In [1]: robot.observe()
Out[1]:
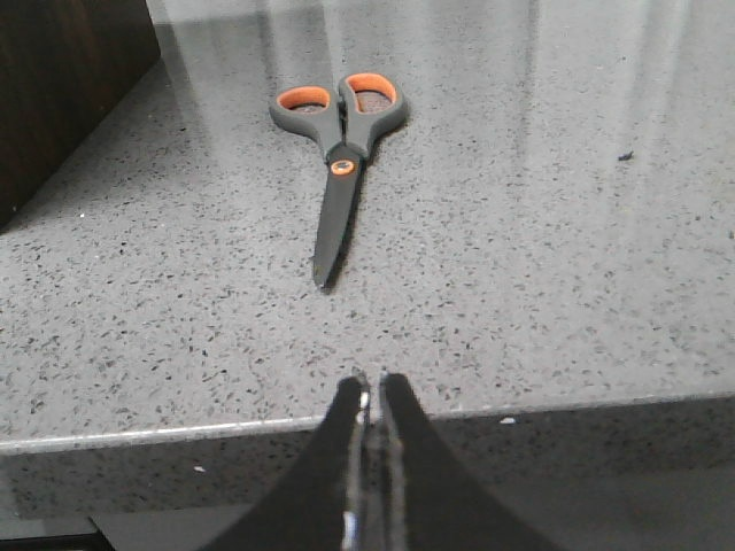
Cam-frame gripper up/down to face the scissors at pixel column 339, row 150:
up
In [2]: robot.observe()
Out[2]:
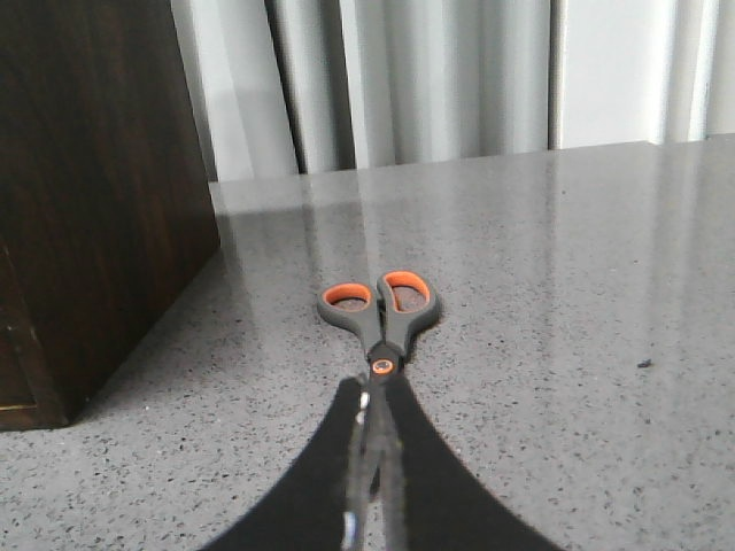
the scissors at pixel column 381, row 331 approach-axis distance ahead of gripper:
0.195 m
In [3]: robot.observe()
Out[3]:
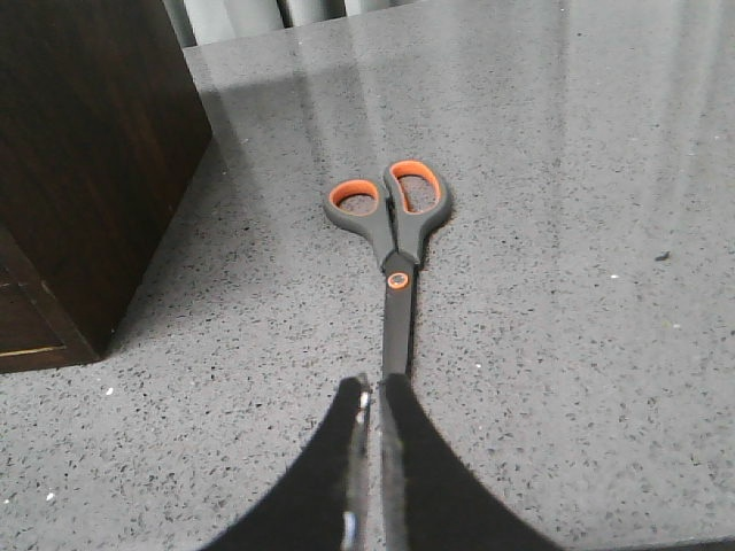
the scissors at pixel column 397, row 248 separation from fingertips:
0.201 m
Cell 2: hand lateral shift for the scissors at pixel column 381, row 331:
right by 0.008 m
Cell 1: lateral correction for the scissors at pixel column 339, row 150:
left by 0.014 m
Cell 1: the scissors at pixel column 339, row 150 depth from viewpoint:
0.280 m
